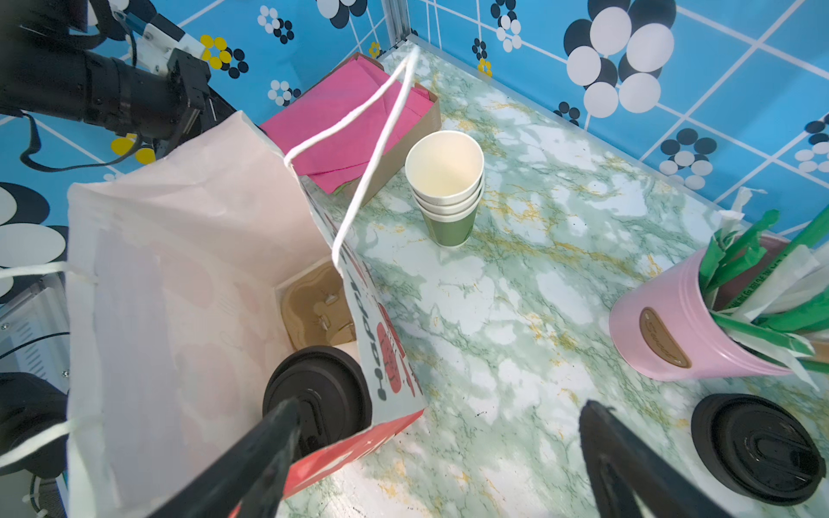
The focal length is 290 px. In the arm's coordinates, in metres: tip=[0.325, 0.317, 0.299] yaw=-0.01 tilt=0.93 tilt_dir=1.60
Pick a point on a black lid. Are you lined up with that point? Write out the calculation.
Black lid: at (758, 452)
Going straight down, the gripper lands at: (443, 413)
Offset right in the picture ≈ 0.299 m
Offset up in the picture ≈ -0.031 m
Picture right, in the arm's axes = (cos(yaw), sin(yaw)) = (cos(-0.01), sin(-0.01)) = (1.000, -0.010)
Picture up, in the arm's axes = (-sin(yaw), cos(yaw)) = (0.010, 1.000)
Move = offset right * picture right + offset up * picture up = 0.299 * (1.000, -0.010) + (-0.031) * (0.010, 1.000) = (0.299, -0.034) m
New position = tip + move = (0.325, 0.317) + (0.299, -0.034) = (0.624, 0.283) m
Length of the move = sqrt(0.299^2 + (-0.034)^2) = 0.301 m
Lined up (within 0.02 m)? 0.301 >= 0.02, so no
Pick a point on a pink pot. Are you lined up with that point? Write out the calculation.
Pink pot: at (669, 339)
Going straight down, the gripper lands at: (443, 413)
Offset right in the picture ≈ 0.211 m
Offset up in the picture ≈ 0.059 m
Picture right, in the arm's axes = (cos(yaw), sin(yaw)) = (cos(-0.01), sin(-0.01)) = (1.000, -0.010)
Picture up, in the arm's axes = (-sin(yaw), cos(yaw)) = (0.010, 1.000)
Move = offset right * picture right + offset up * picture up = 0.211 * (1.000, -0.010) + 0.059 * (0.010, 1.000) = (0.212, 0.057) m
New position = tip + move = (0.325, 0.317) + (0.212, 0.057) = (0.537, 0.374) m
Length of the move = sqrt(0.212^2 + 0.057^2) = 0.220 m
Lined up (within 0.02 m)? 0.220 >= 0.02, so no
